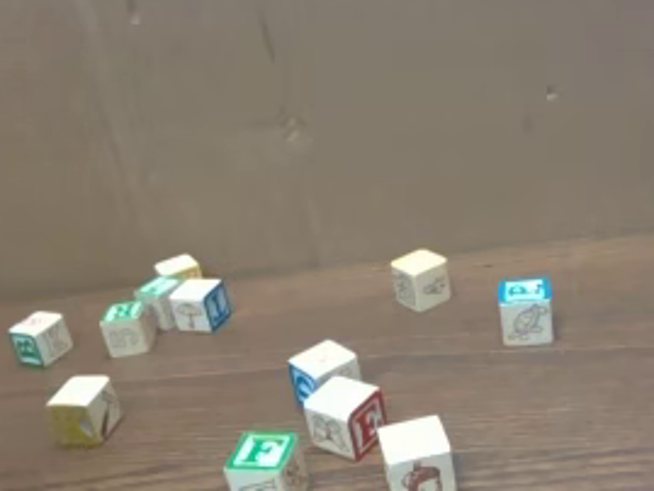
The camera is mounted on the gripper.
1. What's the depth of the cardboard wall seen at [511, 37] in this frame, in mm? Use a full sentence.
The cardboard wall seen at [511, 37] lies at roughly 565 mm from the camera.
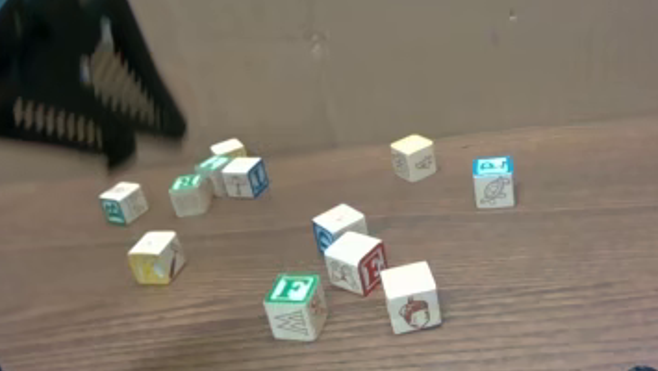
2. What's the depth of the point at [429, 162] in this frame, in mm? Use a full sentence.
The point at [429, 162] lies at roughly 549 mm from the camera.
